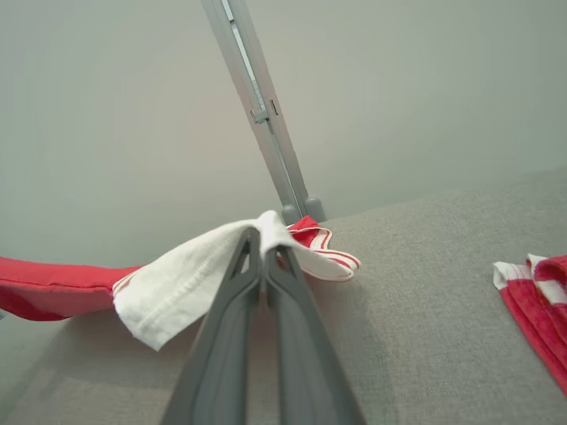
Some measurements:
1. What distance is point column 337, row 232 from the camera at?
386 millimetres
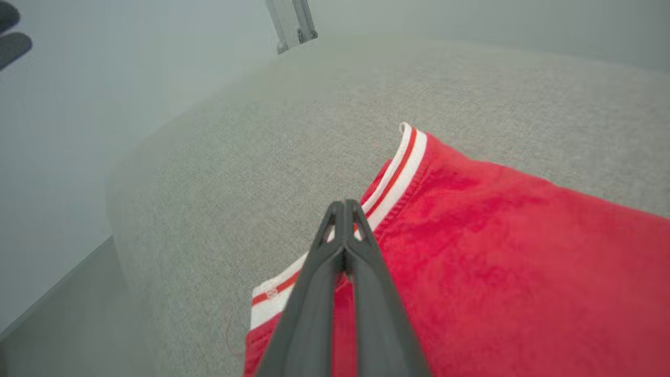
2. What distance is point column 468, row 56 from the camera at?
291 millimetres
